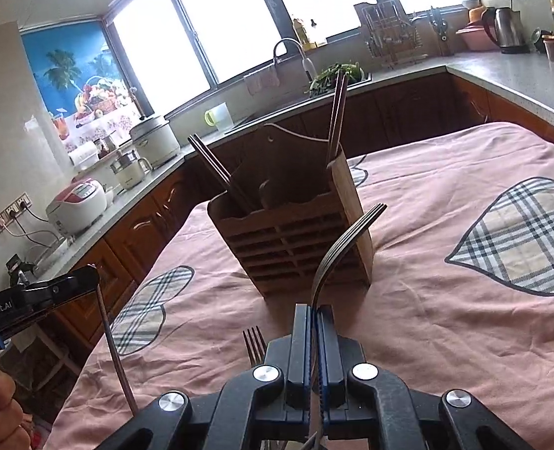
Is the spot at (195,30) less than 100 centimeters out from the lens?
No
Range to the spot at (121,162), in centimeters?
About 154.7 centimeters
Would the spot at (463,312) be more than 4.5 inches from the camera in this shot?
Yes
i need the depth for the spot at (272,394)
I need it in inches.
About 2.9 inches
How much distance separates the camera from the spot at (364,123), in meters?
About 1.305 meters
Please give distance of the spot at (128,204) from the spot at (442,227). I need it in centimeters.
About 129.4 centimeters
